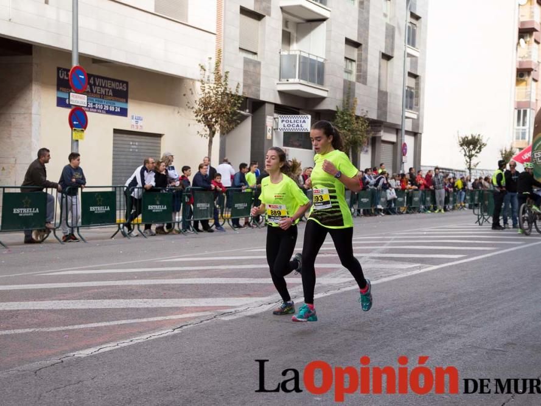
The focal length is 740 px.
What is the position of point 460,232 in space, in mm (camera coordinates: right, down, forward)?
(5047, 776, 19578)

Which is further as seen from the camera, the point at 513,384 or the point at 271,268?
the point at 271,268

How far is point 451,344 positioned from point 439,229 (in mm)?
15102

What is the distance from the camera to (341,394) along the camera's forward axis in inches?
185

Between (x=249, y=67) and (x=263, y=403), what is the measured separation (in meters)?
26.3

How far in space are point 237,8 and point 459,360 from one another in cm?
2510

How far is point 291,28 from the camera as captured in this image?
34.6 m

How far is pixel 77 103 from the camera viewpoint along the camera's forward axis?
1762 centimetres

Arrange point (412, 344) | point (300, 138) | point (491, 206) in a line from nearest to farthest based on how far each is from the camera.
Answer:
point (412, 344) < point (491, 206) < point (300, 138)

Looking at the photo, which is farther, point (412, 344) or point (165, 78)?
point (165, 78)

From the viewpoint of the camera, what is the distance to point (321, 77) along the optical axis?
112 feet

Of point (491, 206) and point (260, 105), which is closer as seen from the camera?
point (491, 206)

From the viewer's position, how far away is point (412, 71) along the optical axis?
4535 cm

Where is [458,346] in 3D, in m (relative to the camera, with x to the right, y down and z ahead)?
(1.54, 1.17, 6.04)

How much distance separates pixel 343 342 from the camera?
6.07m

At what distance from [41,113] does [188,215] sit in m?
5.83

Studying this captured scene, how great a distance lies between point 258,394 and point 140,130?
21.0 meters

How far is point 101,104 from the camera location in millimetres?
23002

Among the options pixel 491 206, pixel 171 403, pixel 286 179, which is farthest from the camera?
pixel 491 206

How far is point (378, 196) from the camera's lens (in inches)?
1121

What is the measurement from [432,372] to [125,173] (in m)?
20.5

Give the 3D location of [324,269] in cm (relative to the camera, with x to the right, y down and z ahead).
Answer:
(78, 97, 1074)

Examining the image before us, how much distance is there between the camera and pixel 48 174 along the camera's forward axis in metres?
21.1
